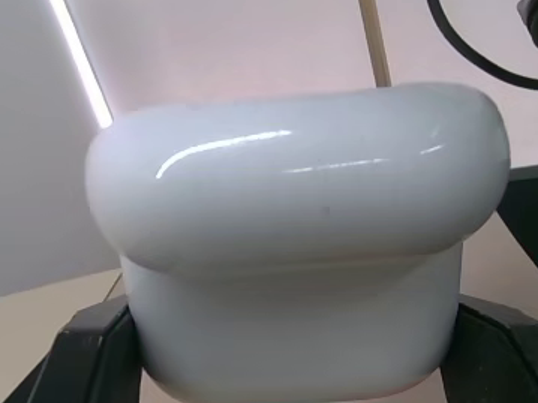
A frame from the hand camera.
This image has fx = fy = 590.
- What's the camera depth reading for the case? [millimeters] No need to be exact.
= 72
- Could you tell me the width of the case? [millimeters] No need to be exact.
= 48
